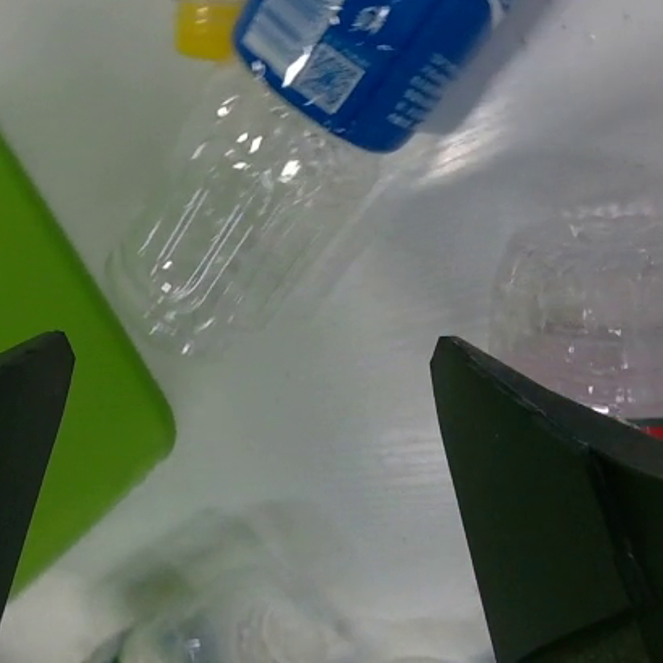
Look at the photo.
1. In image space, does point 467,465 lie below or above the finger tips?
below
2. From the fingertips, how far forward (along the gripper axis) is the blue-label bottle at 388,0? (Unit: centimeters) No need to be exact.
7
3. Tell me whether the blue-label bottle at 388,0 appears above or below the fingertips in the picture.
above
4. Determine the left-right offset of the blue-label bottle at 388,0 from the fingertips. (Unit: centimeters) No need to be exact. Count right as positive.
3
